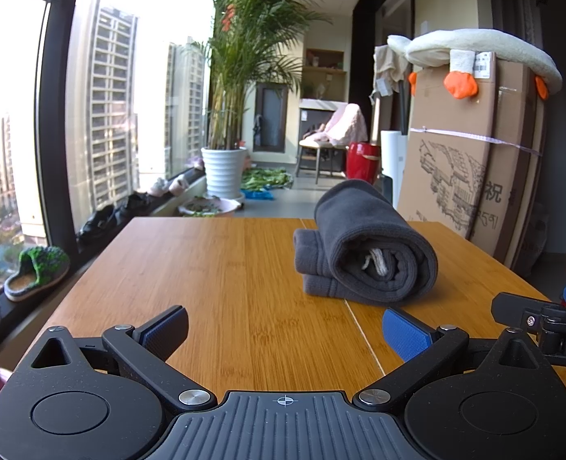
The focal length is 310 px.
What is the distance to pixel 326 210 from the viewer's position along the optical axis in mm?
289

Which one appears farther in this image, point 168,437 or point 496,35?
point 496,35

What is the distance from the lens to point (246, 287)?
0.28 meters

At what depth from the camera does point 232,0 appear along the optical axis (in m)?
1.73

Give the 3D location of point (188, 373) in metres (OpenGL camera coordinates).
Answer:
(-0.060, -0.091, -0.174)

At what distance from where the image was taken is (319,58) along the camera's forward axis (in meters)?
3.74

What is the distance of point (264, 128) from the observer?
378.8 cm

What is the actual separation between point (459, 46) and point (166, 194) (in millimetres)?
1548

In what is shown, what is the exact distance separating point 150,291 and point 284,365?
0.474 ft

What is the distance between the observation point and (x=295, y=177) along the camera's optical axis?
3.33 metres

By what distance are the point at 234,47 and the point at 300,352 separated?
2.04 metres

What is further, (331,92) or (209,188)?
(331,92)

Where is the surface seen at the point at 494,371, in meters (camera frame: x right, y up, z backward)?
(0.056, -0.037, -0.060)

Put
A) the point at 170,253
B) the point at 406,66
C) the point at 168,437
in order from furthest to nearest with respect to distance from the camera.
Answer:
1. the point at 406,66
2. the point at 170,253
3. the point at 168,437

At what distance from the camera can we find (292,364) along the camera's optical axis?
0.622 ft

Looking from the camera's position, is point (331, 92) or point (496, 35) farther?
point (331, 92)

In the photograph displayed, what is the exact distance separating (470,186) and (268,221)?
1.476 feet

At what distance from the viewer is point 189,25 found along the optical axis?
2072 millimetres

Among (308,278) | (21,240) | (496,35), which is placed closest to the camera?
(308,278)

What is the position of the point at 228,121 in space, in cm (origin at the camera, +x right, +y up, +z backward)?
(-36.2, 72.1, -193.1)

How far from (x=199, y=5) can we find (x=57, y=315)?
263.8 centimetres

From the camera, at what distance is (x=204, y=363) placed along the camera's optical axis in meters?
0.18

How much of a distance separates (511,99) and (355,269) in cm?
57.0
